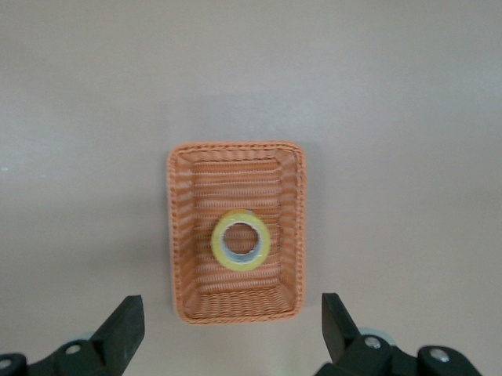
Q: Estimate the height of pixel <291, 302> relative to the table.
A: It's 2.0 inches up.
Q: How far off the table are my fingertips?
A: I'd estimate 17.4 inches.
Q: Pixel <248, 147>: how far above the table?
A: Its height is 2.1 inches.
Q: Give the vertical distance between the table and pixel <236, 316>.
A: It's 2.6 inches up.
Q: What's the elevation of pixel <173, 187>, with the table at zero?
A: Its height is 2.3 inches.
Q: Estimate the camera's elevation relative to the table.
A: The camera is at 23.5 inches.
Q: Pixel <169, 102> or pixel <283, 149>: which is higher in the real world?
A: Pixel <283, 149> is higher.
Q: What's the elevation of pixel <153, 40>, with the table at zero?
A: Its height is 0.0 inches.
